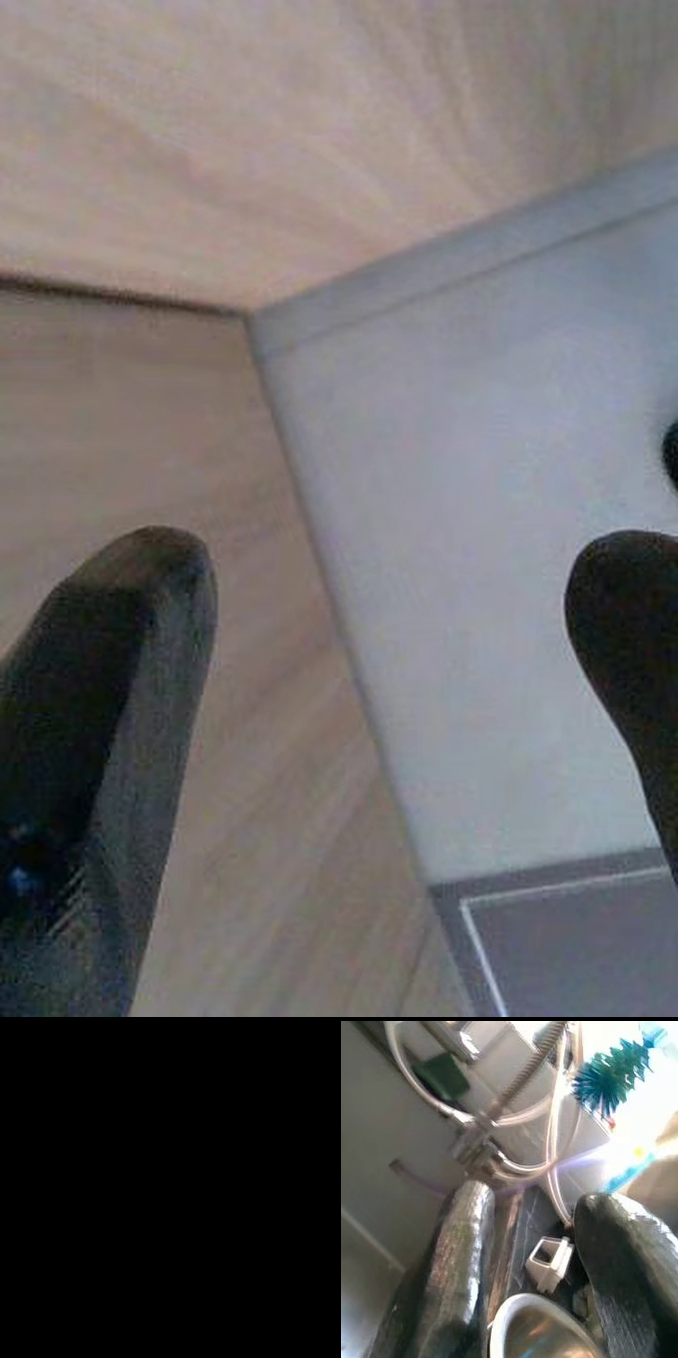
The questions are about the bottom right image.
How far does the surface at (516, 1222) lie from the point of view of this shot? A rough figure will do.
That's 39 centimetres.
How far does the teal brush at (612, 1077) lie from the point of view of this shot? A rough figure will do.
That's 34 centimetres.
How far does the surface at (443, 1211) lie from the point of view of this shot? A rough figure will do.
That's 8 centimetres.
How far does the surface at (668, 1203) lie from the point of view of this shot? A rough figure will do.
That's 39 centimetres.
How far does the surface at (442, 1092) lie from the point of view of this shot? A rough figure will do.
That's 45 centimetres.
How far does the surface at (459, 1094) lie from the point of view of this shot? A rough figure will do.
That's 49 centimetres.
